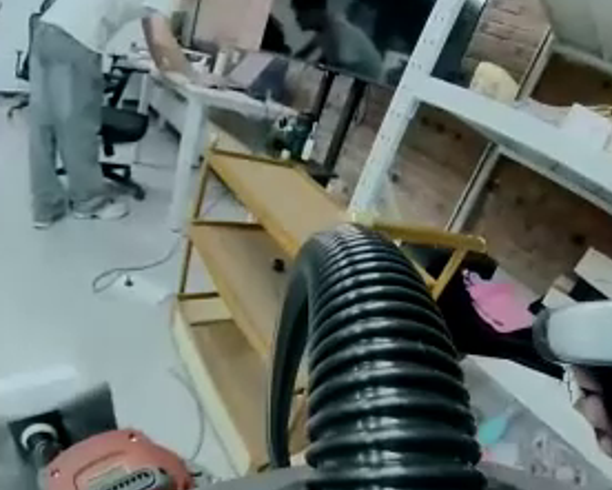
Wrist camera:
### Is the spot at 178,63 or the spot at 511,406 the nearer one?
the spot at 511,406

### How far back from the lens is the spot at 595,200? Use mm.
approximately 849 mm

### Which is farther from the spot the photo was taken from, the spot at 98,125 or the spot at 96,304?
the spot at 98,125

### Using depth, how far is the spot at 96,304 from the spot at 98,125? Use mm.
approximately 1026 mm

